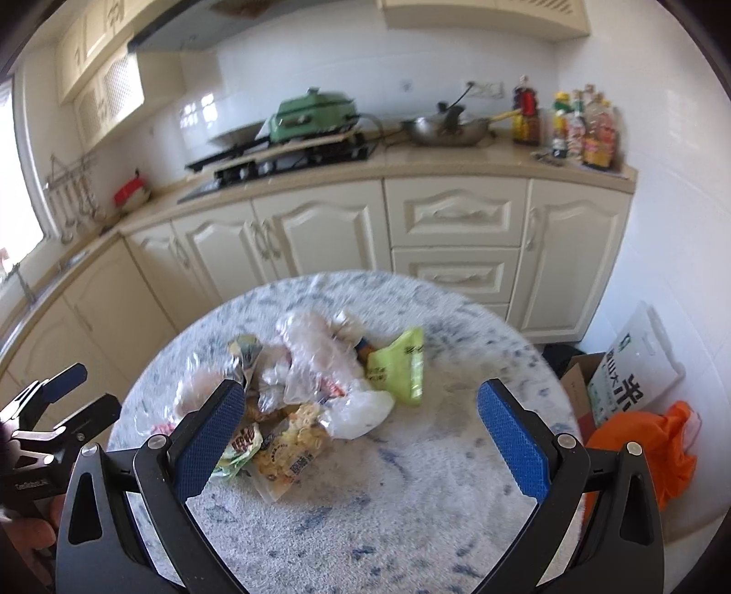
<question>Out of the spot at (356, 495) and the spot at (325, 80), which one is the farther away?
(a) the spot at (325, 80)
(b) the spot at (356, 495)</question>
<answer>(a) the spot at (325, 80)</answer>
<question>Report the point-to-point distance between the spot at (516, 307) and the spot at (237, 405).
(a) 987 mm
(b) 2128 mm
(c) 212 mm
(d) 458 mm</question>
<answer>(a) 987 mm</answer>
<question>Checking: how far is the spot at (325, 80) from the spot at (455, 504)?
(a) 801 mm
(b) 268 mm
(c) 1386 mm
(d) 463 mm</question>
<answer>(c) 1386 mm</answer>
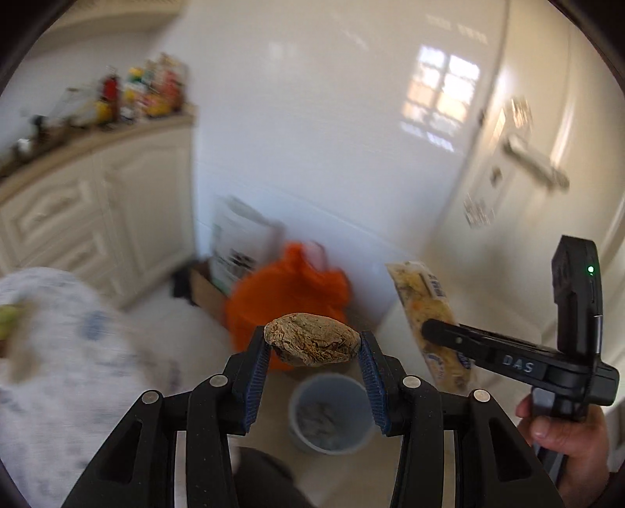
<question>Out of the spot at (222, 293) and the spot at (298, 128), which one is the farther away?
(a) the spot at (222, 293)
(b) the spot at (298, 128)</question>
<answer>(a) the spot at (222, 293)</answer>
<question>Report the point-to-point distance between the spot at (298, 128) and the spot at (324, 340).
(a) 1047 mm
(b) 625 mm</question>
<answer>(b) 625 mm</answer>
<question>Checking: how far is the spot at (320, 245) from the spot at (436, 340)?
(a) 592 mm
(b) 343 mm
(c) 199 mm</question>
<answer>(a) 592 mm</answer>
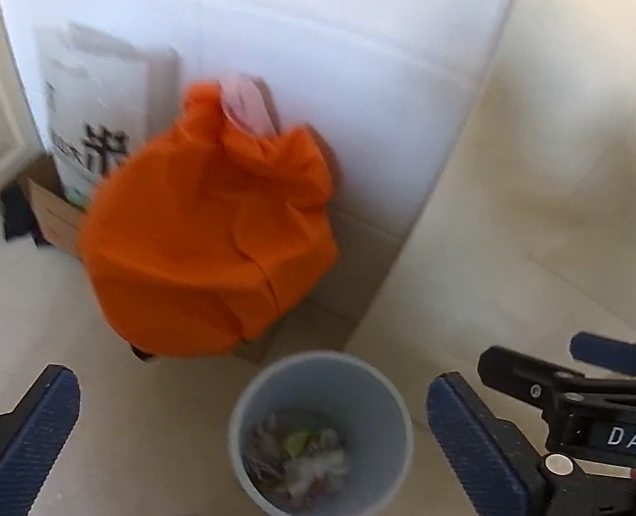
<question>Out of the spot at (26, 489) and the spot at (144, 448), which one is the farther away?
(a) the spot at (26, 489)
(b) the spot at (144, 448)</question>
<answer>(b) the spot at (144, 448)</answer>
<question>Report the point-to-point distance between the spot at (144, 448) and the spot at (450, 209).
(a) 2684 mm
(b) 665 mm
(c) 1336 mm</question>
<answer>(b) 665 mm</answer>
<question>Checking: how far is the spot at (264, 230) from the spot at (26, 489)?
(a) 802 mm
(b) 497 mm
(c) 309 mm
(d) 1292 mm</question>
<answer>(b) 497 mm</answer>
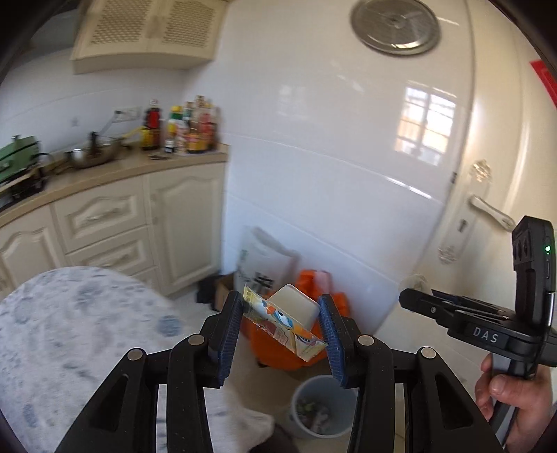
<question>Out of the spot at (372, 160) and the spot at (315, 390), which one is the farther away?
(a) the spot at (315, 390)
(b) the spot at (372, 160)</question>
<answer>(a) the spot at (315, 390)</answer>
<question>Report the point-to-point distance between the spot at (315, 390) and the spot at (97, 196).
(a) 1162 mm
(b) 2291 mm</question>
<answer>(a) 1162 mm</answer>
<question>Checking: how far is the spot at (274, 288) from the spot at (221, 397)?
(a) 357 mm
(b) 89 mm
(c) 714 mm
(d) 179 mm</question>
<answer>(c) 714 mm</answer>
